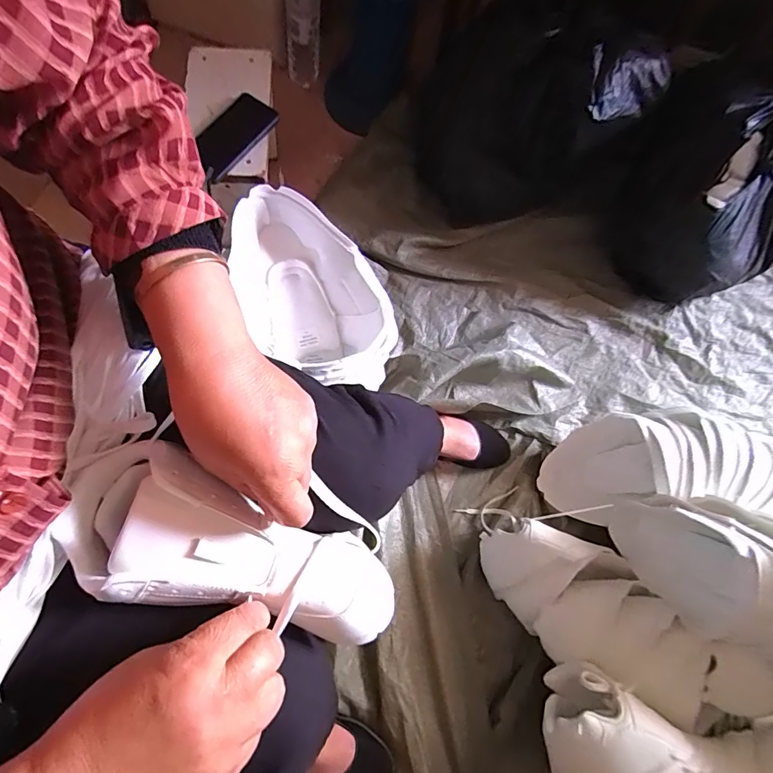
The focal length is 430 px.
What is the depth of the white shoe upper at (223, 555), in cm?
31.0
